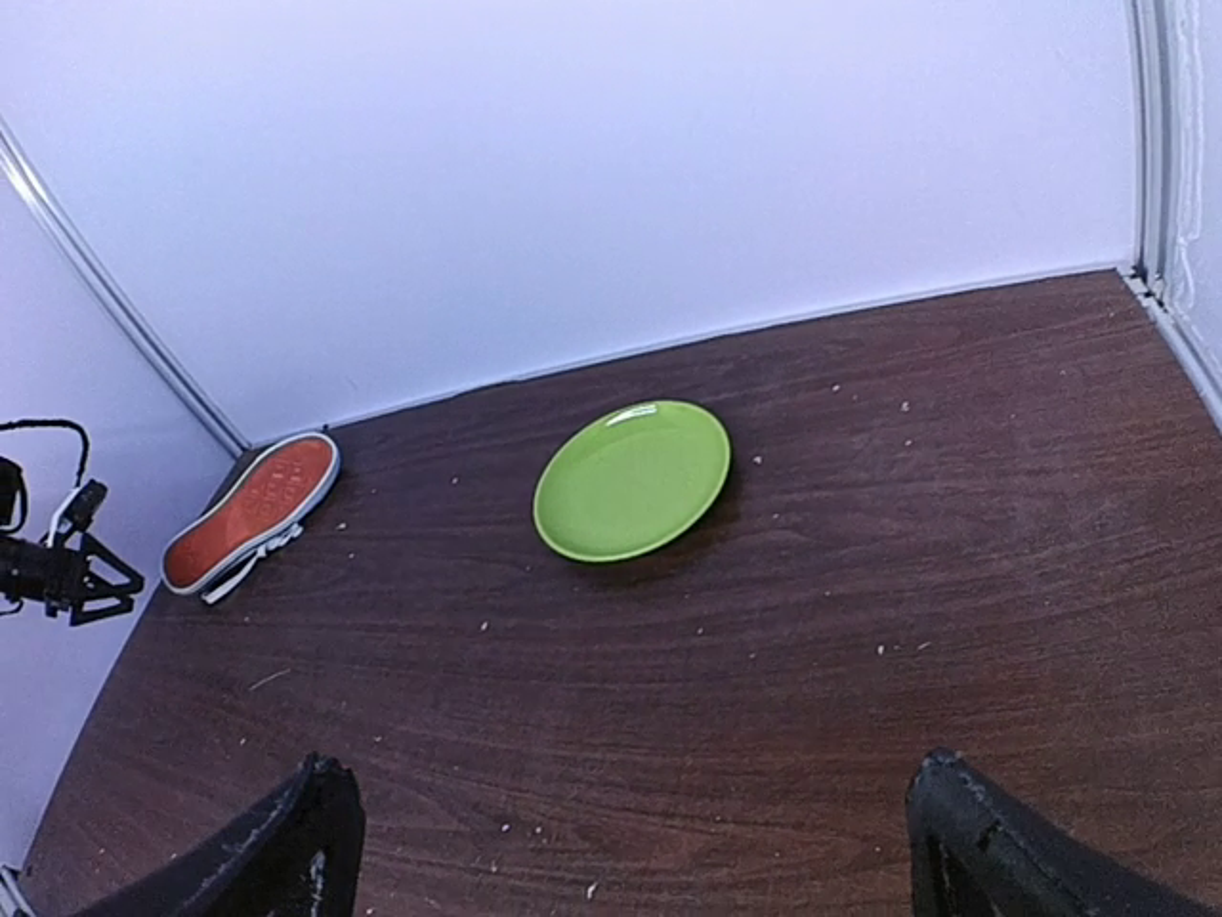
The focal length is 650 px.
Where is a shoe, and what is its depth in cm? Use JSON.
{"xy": [287, 482], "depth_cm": 63.9}
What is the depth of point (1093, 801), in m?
0.209
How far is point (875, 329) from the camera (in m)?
0.497
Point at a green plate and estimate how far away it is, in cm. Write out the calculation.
Position in the image: (642, 472)
Opposite edges: (537, 528), (727, 434)
Size in the image = √((727 − 537)² + (528 − 434)²) = 212 px
Actual size ≈ 15.2 cm
Distance from the camera = focal length × actual size ÷ size in the image = 650 × 15.2 ÷ 212 = 46.6 cm
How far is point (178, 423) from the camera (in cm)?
82.5
